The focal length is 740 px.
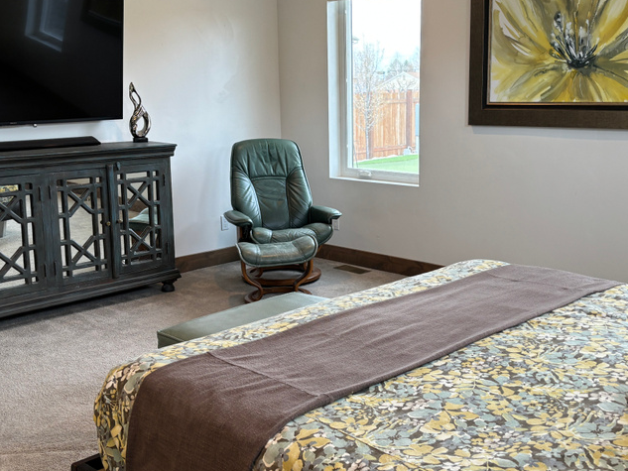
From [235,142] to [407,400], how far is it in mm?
4180

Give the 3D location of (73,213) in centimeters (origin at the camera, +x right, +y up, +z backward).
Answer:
(-143, 13, -454)

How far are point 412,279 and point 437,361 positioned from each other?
98 centimetres

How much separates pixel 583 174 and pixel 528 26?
3.13 feet

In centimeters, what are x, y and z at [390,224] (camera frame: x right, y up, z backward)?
(57, 8, -549)

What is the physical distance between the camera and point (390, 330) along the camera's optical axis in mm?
2355

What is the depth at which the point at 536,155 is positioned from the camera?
454 centimetres

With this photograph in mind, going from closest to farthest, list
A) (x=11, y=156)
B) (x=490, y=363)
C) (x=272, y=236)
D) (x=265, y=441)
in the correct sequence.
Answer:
(x=265, y=441), (x=490, y=363), (x=11, y=156), (x=272, y=236)

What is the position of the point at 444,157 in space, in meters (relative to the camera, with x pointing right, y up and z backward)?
(0.89, 0.53, -5.02)

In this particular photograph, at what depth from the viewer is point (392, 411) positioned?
5.92ft

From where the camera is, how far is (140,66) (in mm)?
5226

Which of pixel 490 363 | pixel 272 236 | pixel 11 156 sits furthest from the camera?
pixel 272 236

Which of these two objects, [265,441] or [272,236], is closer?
[265,441]

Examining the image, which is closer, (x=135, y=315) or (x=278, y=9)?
(x=135, y=315)

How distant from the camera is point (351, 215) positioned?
5765 mm

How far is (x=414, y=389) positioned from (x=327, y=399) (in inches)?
9.3

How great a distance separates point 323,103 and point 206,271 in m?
1.57

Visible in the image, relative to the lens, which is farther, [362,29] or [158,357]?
[362,29]

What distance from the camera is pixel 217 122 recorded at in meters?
5.73

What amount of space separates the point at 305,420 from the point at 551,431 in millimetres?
569

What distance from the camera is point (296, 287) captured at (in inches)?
195

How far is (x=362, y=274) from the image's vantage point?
5.47 m

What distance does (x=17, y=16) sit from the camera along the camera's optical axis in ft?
14.6
